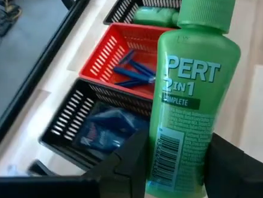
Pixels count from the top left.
For the small green bottle at [192, 95] and the surface at [4, 53], whose distance to the camera is larger?
The surface at [4, 53].
So is the surface at [233, 43] further from the camera than 8 inches, would you say? Write 1 for yes and 0 for no.
0
Estimate the distance that separates the surface at [233, 43] and the small green bottle at [192, 95].
Approximately 1.1 inches.
Which is nearest the camera out of the surface at [239, 80] and the surface at [224, 31]?
The surface at [224, 31].
Is the surface at [20, 37] more remote from the camera than the surface at [112, 171]? Write 1 for yes and 0 for no.
1
Is the surface at [198, 71] more distant from the camera than 1.7 inches? Write 1 for yes and 0 for no.
1
